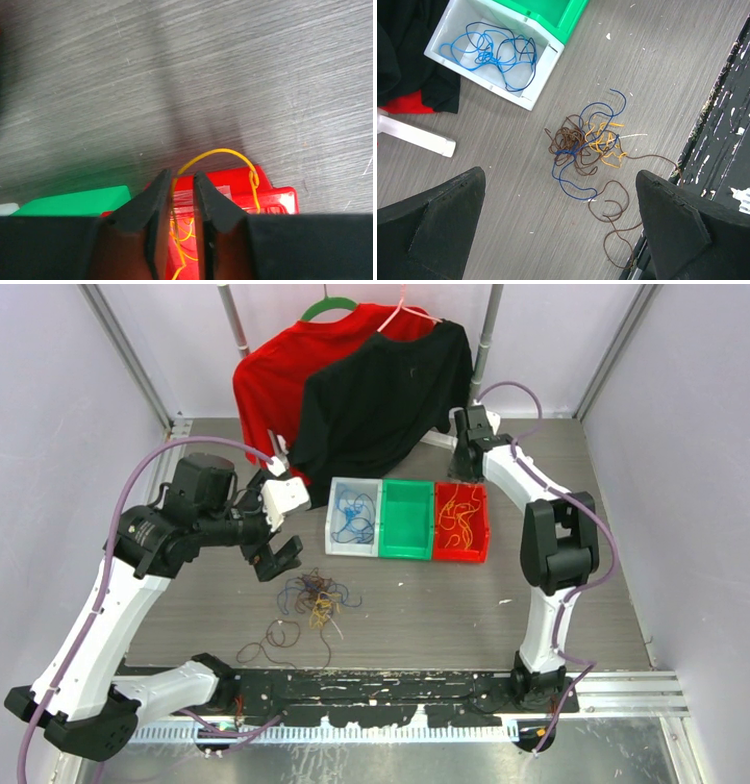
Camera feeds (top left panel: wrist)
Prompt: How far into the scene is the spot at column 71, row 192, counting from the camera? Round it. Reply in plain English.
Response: Close to 0.25 m.

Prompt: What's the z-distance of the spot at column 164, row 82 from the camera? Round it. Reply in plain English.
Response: The camera is 0.21 m from the spot at column 164, row 82.

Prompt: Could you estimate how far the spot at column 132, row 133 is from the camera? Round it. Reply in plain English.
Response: The camera is 0.23 m from the spot at column 132, row 133.

